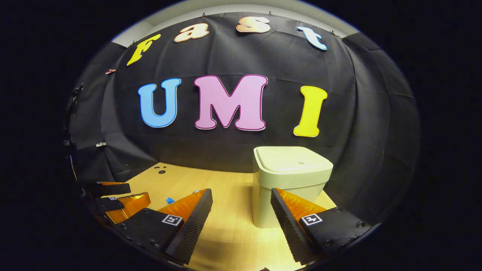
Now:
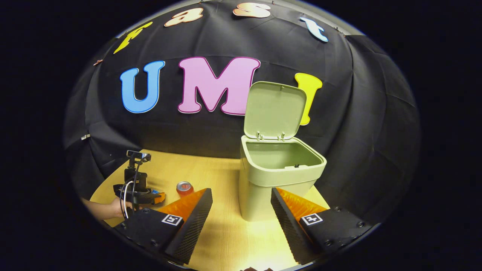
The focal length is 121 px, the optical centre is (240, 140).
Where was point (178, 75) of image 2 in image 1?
[194, 93]
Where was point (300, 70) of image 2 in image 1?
[305, 83]
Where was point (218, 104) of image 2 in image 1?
[232, 120]
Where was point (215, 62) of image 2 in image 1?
[227, 80]
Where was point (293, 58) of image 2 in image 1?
[297, 72]
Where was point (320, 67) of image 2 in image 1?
[323, 78]
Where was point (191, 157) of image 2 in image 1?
[206, 171]
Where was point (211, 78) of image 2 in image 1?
[224, 96]
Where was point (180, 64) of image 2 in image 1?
[196, 83]
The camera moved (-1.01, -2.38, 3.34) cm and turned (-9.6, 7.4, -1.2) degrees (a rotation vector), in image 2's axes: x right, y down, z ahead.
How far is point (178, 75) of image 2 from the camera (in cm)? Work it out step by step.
Match in image 1: (194, 93)
Lens distortion: too large to triangulate
Depth: about 42.1 cm
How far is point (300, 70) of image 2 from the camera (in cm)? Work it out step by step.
Match in image 1: (305, 83)
Lens distortion: too large to triangulate
Depth: about 42.6 cm
